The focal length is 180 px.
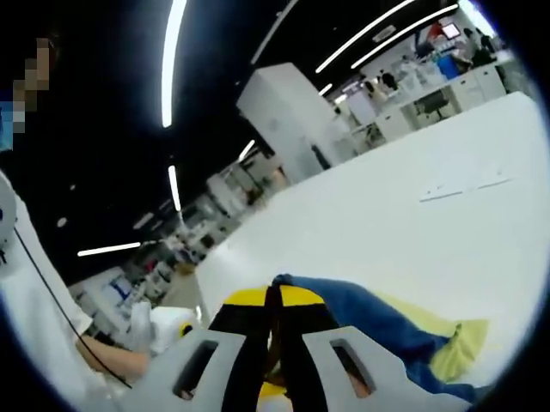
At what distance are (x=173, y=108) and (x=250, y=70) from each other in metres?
1.542

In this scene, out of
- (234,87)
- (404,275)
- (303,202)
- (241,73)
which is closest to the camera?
(404,275)

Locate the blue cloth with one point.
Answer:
(361, 312)

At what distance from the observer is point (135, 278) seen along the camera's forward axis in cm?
532.7

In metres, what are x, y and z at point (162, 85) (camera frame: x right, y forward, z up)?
(-1.230, 1.446, 1.361)

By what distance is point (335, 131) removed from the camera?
8.212 feet

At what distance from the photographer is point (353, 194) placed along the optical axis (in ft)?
2.266

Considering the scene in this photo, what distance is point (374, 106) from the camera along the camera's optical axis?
1.904 m

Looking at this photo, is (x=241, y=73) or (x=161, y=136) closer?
(x=241, y=73)

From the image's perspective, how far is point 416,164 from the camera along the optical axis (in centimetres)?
48.7

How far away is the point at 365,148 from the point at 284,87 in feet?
5.831

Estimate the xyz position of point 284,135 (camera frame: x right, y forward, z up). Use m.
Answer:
(0.210, 3.067, 1.255)

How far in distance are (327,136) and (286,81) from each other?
126.4 cm

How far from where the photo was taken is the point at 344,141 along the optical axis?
2.874m

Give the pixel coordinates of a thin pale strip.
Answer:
(463, 184)

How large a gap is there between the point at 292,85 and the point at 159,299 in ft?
21.072

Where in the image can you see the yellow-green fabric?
(455,342)

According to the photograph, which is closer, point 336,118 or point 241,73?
point 336,118

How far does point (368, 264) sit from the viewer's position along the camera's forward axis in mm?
343

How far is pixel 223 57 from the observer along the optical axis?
6.815 ft
